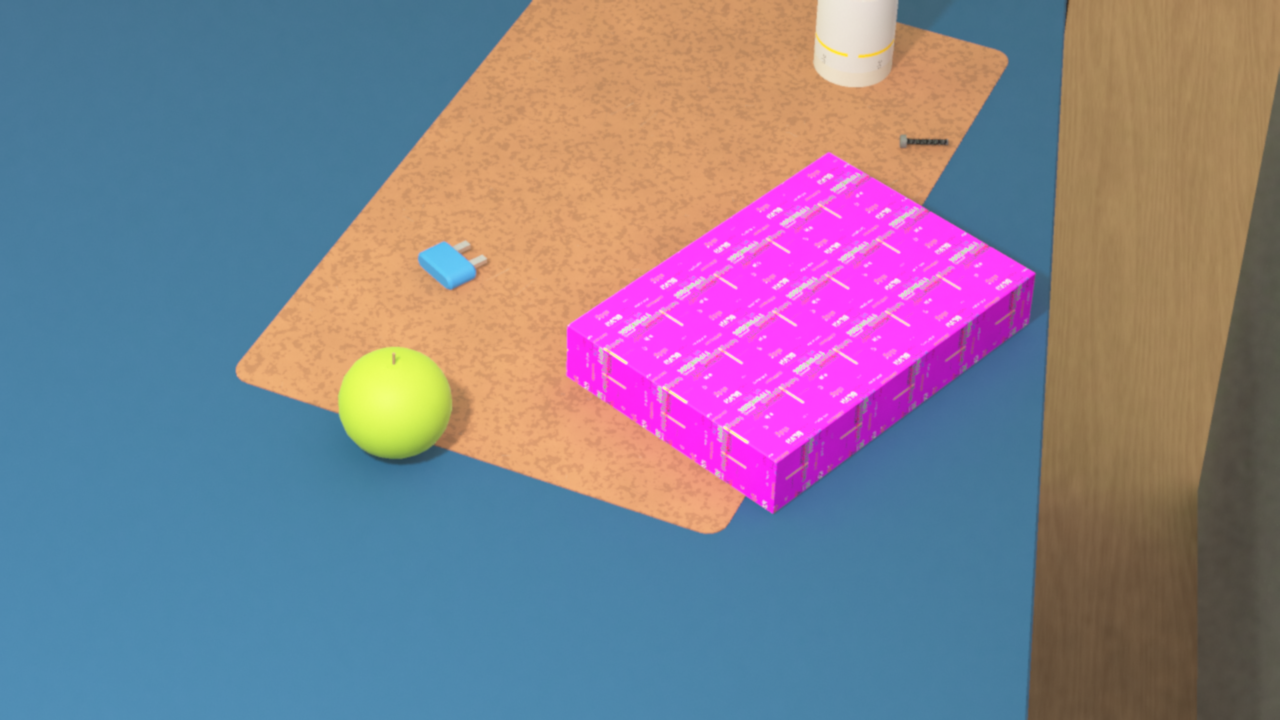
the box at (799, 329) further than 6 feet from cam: Yes.
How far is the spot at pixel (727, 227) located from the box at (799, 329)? Taking depth into account, the spot at pixel (727, 227) and the box at (799, 329) are 0.4 feet apart.
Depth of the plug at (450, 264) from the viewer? In camera coordinates, the plug at (450, 264) has a depth of 8.5 feet.
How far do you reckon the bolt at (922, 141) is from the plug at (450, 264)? The vector from the bolt at (922, 141) to the plug at (450, 264) has a length of 1.4 feet.
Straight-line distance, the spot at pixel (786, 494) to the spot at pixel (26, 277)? The spot at pixel (786, 494) and the spot at pixel (26, 277) are 2.1 feet apart.
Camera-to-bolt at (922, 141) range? In camera coordinates, the bolt at (922, 141) has a depth of 9.0 feet.
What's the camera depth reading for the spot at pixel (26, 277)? The spot at pixel (26, 277) appears at a camera distance of 8.5 feet.
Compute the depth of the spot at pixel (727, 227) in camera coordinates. Seen from the camera, the spot at pixel (727, 227) lies at a depth of 8.4 feet.
